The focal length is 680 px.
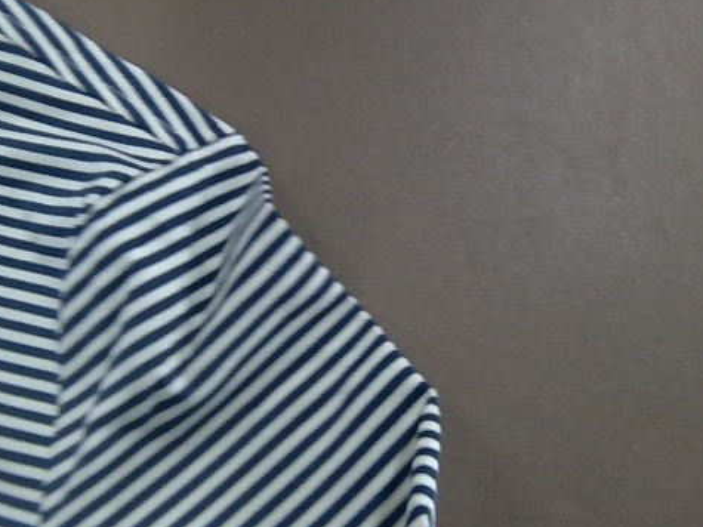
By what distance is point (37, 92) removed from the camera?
0.219 meters

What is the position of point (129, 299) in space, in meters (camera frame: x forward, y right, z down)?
(0.191, -0.062, 0.010)

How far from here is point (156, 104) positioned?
0.215 metres

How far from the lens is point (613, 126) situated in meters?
0.213

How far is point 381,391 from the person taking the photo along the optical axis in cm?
18.9

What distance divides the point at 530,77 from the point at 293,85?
7.5 cm

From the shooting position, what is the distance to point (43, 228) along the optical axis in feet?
0.678

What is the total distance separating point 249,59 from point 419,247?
8.3cm

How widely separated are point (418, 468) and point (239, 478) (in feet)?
0.160

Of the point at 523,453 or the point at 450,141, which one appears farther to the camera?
the point at 450,141

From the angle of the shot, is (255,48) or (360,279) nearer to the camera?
(360,279)

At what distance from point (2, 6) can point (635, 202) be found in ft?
0.684

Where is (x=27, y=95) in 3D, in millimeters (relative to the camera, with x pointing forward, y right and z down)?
(219, -103, -53)

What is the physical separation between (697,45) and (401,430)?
0.497 ft

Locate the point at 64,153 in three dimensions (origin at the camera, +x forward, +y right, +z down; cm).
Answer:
(20.9, -8.7, -3.3)

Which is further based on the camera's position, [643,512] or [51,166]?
[51,166]

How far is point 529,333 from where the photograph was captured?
0.198m

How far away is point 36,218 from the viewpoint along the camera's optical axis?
0.683 ft

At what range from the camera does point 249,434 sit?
0.187 meters

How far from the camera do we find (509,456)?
19.0 cm

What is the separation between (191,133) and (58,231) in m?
0.049
